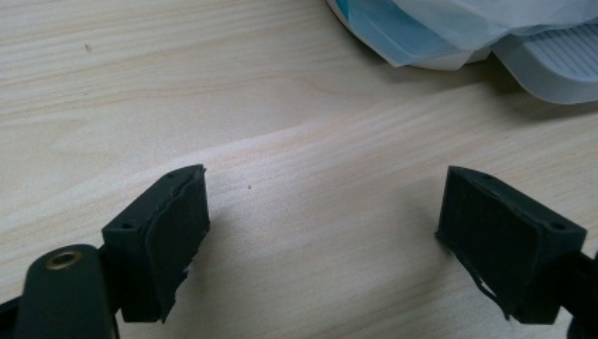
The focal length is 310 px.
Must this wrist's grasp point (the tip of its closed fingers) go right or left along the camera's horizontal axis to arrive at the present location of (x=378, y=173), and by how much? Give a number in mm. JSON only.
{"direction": "right", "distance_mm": 20}

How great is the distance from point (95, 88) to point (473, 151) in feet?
0.526

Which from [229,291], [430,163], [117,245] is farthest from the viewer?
[430,163]

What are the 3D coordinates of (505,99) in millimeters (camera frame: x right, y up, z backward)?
(89, 30, -130)

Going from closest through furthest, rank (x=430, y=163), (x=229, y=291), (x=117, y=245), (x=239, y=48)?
(x=117, y=245) < (x=229, y=291) < (x=430, y=163) < (x=239, y=48)

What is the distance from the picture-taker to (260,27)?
15.2 centimetres

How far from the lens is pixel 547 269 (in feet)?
0.190

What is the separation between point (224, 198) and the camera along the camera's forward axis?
0.110 meters

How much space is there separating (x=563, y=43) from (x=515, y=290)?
90 millimetres

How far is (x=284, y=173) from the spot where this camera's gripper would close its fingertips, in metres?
0.016

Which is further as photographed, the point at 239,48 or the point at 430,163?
the point at 239,48

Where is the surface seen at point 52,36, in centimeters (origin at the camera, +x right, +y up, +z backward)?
(-12.1, 6.6, -14.9)

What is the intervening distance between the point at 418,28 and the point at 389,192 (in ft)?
0.192

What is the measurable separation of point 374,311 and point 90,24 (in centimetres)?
18.3

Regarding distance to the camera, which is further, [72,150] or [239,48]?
[239,48]

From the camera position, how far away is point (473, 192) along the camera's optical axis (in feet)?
0.246

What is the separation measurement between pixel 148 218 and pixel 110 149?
0.072 meters

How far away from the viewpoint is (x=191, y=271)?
9.8 cm

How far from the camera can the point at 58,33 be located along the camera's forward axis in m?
0.150

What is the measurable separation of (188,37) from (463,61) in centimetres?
12.5

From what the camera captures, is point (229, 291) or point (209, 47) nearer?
point (229, 291)

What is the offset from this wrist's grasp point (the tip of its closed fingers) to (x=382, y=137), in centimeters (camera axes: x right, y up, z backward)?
(2.4, 2.0, -0.8)

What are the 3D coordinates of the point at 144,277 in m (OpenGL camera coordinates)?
(-0.031, -0.022, -0.062)

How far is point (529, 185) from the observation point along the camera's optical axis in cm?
11.1

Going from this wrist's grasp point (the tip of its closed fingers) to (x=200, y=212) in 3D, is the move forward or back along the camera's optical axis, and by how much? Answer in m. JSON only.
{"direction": "back", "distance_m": 0.027}

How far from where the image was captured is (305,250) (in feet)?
0.332

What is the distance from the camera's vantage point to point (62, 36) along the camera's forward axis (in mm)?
149
